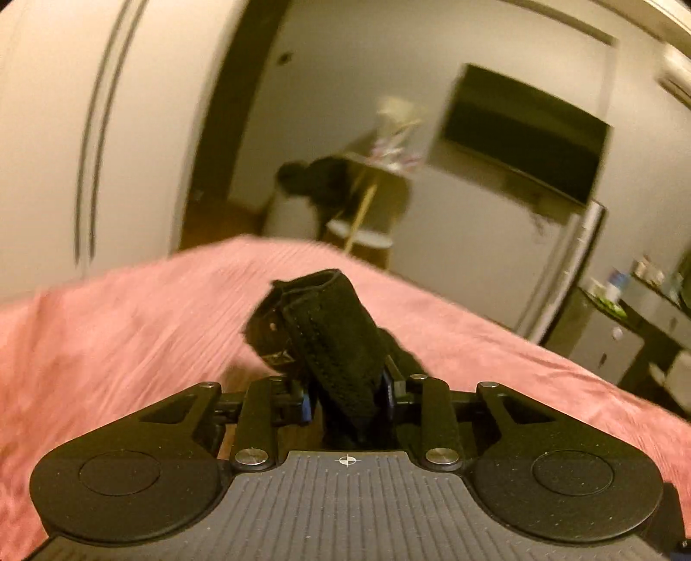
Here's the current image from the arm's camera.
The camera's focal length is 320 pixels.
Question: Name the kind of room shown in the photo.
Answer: A bedroom

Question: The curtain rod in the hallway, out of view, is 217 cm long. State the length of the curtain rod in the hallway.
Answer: The curtain rod in the hallway is 217 cm long.

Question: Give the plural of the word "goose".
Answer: The plural of "goose" is "geese".

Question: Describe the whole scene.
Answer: A black gripper with a grey panel is in the foreground, with a dark piece of fabric bunched up between its jaws, above a bed with a pink cover. Behind it, a flat-screen TV hangs on a pale wall, with a small table to its left and a cluttered dresser to its right. Tall white wardrobe doors stand on the left, and the view is tilted.

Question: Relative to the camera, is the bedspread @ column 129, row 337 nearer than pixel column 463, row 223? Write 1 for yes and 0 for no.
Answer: 1

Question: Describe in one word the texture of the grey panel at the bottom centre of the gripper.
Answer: Ridged

